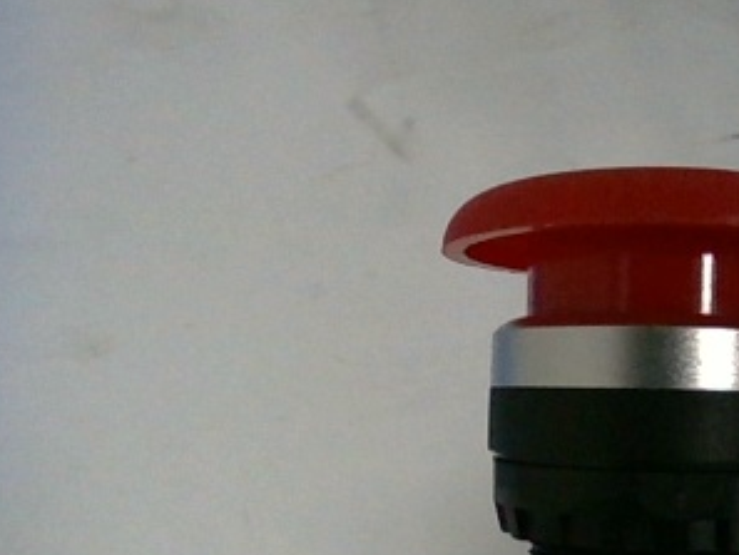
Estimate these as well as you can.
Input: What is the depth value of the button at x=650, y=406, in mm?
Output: approx. 76 mm
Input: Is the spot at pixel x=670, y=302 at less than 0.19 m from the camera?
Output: yes
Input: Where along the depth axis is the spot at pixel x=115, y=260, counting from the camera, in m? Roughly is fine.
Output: approx. 0.38 m
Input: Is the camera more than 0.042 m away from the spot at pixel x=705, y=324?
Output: yes
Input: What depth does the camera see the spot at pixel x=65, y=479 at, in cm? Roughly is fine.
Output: approx. 33 cm
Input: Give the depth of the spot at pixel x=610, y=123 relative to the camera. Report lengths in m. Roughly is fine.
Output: approx. 0.37 m
